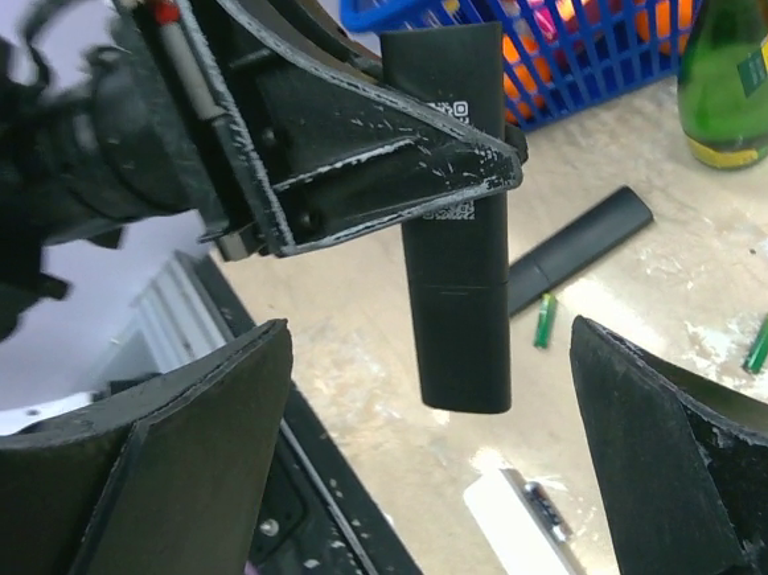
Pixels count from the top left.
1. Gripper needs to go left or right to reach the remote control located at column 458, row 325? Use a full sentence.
Aligning the TCP with the remote control located at column 458, row 325 requires a shift to the right.
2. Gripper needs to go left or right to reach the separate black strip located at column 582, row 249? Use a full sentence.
Aligning the TCP with the separate black strip located at column 582, row 249 requires a shift to the right.
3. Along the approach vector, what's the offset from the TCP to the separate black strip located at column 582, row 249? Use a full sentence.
Moving straight along its axis, the tool tip reaches the level of the separate black strip located at column 582, row 249 after 19.2 cm.
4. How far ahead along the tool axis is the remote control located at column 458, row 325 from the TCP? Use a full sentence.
The approach-axis offset between the TCP and the remote control located at column 458, row 325 is 2.9 cm.
